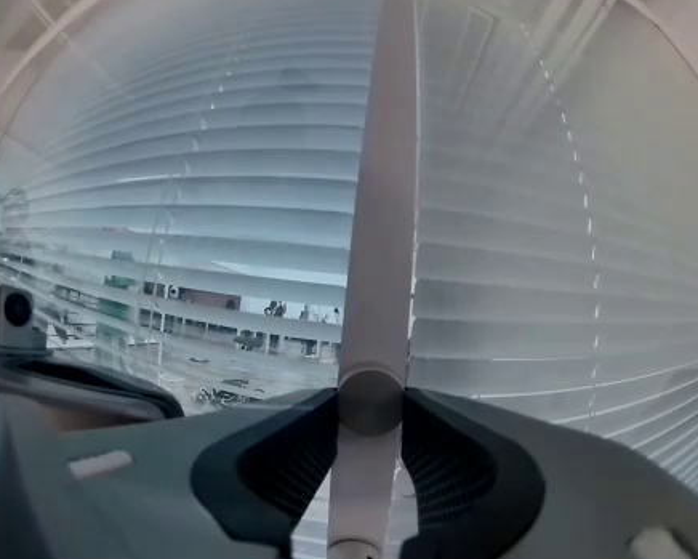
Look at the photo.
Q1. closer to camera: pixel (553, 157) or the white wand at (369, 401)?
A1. white wand at (369, 401)

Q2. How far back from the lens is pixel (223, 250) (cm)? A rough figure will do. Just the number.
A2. 16

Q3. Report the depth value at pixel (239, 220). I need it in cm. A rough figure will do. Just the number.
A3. 16

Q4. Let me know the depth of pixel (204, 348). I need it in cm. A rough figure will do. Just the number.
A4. 16

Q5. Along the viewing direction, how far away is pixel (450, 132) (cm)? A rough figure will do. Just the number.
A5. 15

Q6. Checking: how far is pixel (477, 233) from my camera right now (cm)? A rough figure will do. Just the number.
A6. 14

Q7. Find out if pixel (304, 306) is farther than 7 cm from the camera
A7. yep

